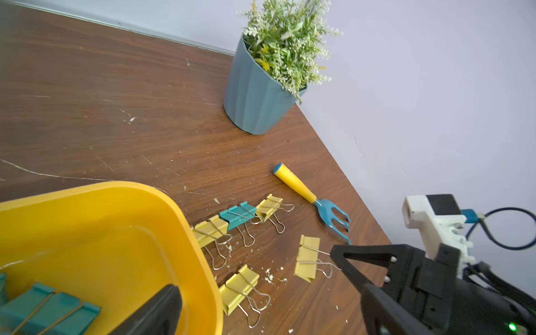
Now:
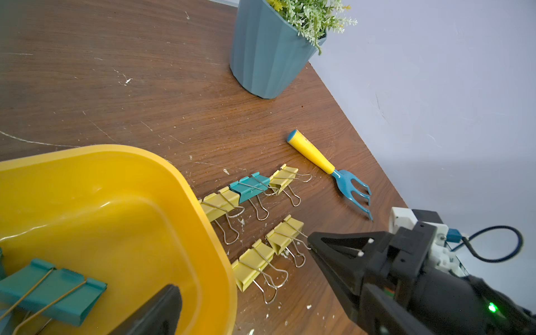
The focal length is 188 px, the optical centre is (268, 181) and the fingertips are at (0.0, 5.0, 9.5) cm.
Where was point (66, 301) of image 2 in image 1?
[63, 323]
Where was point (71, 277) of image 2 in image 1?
[68, 301]
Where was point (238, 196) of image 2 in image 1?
[227, 224]
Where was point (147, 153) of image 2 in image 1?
[148, 187]
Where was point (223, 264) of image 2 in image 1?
[211, 288]
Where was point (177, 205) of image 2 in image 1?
[171, 233]
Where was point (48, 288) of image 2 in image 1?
[47, 311]
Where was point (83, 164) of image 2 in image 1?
[91, 198]
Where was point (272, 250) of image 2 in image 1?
[257, 275]
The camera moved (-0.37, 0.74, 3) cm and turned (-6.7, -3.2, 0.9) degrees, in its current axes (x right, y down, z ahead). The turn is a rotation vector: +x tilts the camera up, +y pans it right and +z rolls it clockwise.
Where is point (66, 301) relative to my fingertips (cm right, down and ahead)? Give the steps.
Same point in image 1: (63, 323)
Lens distortion: small
Without the rotation = (63, 323) rotated by (6.7, 3.2, -0.9) degrees = (100, 288)
Parallax in x = 100 - 66 = 34 px
Pixels from centre = 100 - 268 = -168 px
Depth = (focal length * move right - pixels from centre * move ahead) / parallax = (188 * (-0.37) - (-168) * 3) / 34 = (-69.56 - (-504)) / 34 = 434.44 / 34 = 12.8 cm
Right of the camera: about -13.9 cm
Down from the camera: about 7.6 cm
From the fingertips = (right, down, depth) - fingertips = (-13.9, 7.6, 12.8) - (0.0, 5.0, 9.5) = (-13.9, 2.6, 3.3) cm
If I closed now, would that point be between the fingertips? no
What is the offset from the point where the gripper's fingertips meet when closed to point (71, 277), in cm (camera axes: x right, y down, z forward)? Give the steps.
Same point in image 1: (68, 301)
Lens distortion: small
Without the rotation = (68, 301) rotated by (6.7, 3.2, -0.9) degrees = (102, 269)
Parallax in x = 102 - 71 = 31 px
Pixels from centre = 102 - 268 = -166 px
Depth = (focal length * move right - pixels from centre * move ahead) / parallax = (188 * (-0.37) - (-166) * 3) / 31 = (-69.56 - (-498)) / 31 = 428.44 / 31 = 13.8 cm
Right of the camera: about -14.6 cm
Down from the camera: about 6.6 cm
From the fingertips = (right, down, depth) - fingertips = (-14.6, 6.6, 13.8) - (0.0, 5.0, 9.5) = (-14.6, 1.6, 4.3) cm
If I closed now, would that point be between the fingertips? no
